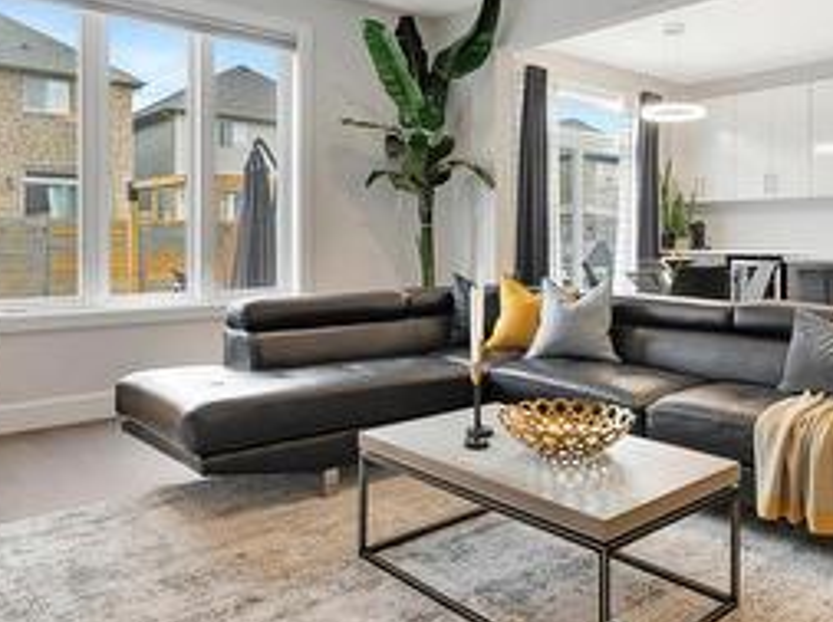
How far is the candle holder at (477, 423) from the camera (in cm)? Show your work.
Edges: (483, 361), (474, 450)
Actual size ~ 29.3 cm
Size in pixels = sqrt((483 - 474)**2 + (450 - 361)**2) = 89 px
Focal length ~ 740 px
Distance = focal length * actual size / size in pixels = 740 * 29.3 / 89 = 243.6 cm
